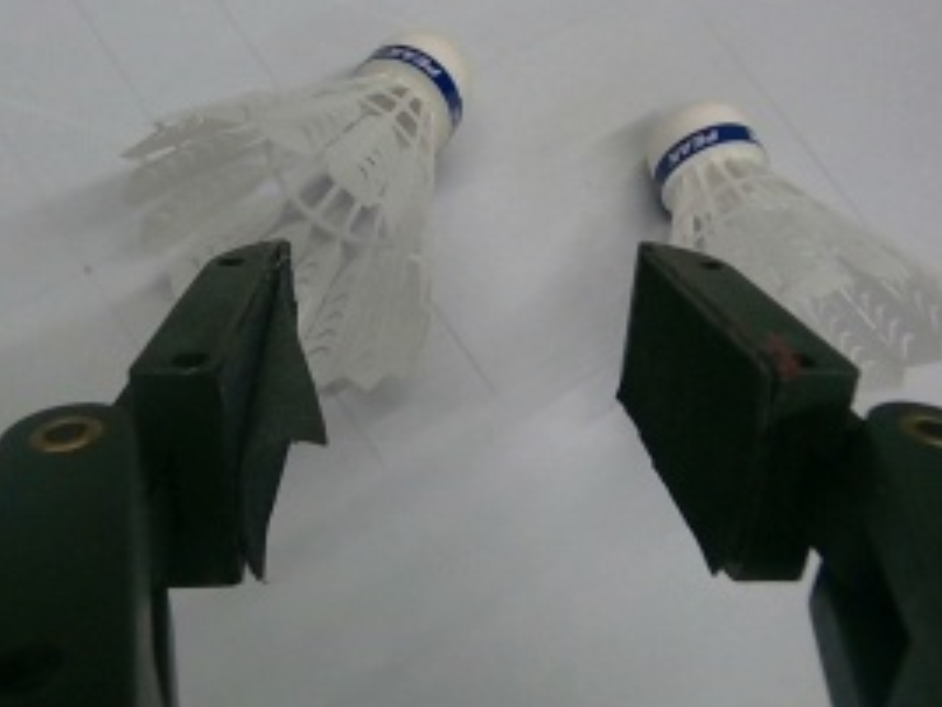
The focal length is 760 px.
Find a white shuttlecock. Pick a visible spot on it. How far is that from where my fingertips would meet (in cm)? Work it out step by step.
Where the fingertips would meet: pixel (458, 318), depth ≈ 10.8 cm
White shuttlecock: pixel (880, 306), depth ≈ 16.8 cm
Ahead = object depth - fingertip depth = 16.8 - 10.8 = 6.0 cm
Right of the fingertips ≈ 9.6 cm
Down from the fingertips ≈ -0.5 cm
Total distance = √(ahead² + right² + down²) = √(6.0² + 9.6² + (-0.5)²) = 11.3 cm
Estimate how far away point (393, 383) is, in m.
0.17
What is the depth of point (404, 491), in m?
0.17
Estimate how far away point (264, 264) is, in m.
0.10
